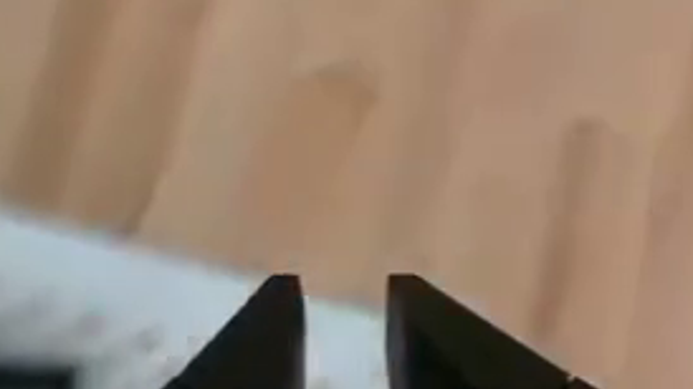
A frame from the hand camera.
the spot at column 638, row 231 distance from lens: 377 mm
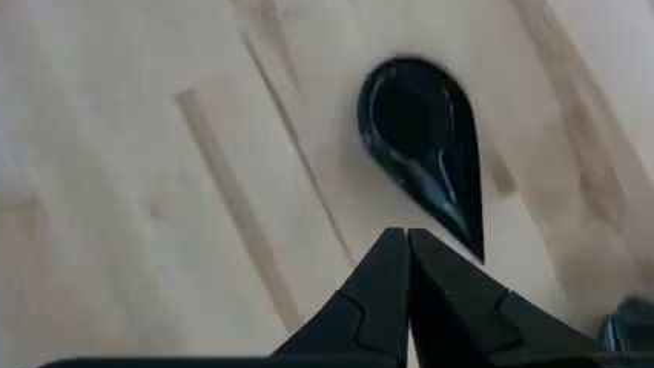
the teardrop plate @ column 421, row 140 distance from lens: 227 mm
